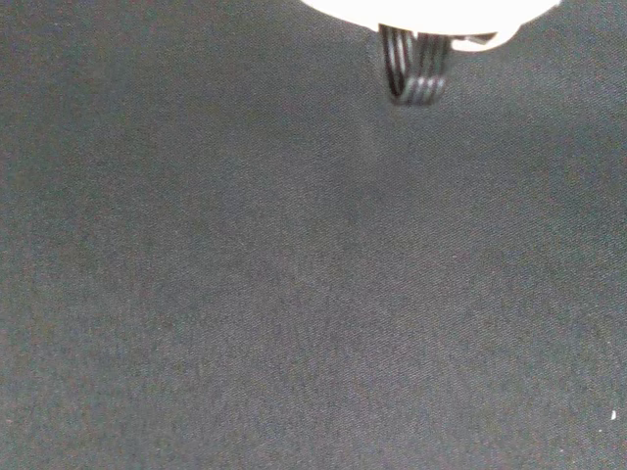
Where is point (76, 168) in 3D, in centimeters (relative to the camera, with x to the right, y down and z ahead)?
(-9.3, -2.6, 23.5)

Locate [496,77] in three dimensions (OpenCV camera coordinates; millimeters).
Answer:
(63, -56, 212)

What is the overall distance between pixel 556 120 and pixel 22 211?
0.20 meters

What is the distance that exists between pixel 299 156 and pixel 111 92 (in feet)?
0.25

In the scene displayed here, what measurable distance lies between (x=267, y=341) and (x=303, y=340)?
0.01 m

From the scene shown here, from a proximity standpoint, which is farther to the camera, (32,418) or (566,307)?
(32,418)

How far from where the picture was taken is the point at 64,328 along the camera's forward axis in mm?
243

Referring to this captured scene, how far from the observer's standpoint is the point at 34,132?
236mm

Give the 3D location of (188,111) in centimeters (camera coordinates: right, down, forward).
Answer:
(-4.8, -4.7, 22.7)

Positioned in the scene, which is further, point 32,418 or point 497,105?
point 32,418

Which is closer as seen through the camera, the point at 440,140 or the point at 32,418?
the point at 440,140

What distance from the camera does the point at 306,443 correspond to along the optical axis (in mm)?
234

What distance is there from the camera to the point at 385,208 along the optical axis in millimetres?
222

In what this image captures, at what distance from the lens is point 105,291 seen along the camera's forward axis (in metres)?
0.24

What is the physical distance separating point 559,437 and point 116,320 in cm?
17.5

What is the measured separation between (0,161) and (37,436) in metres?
0.11

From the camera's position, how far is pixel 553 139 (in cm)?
21.2

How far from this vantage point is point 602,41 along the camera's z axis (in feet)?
0.68

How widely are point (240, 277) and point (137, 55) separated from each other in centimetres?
9.3

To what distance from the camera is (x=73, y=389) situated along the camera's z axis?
0.24 metres

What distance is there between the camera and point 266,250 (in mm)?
229
